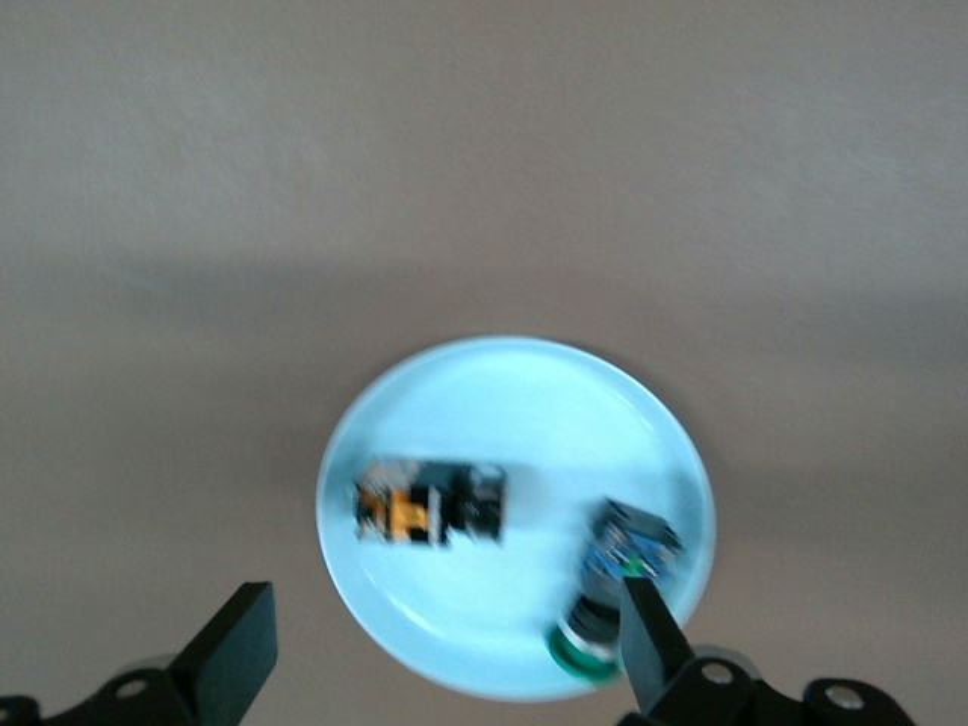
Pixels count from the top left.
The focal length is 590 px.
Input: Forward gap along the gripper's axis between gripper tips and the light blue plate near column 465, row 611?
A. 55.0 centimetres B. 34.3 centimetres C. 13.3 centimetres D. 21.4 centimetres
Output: C
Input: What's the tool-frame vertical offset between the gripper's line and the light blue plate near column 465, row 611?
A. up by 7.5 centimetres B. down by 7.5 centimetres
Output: B
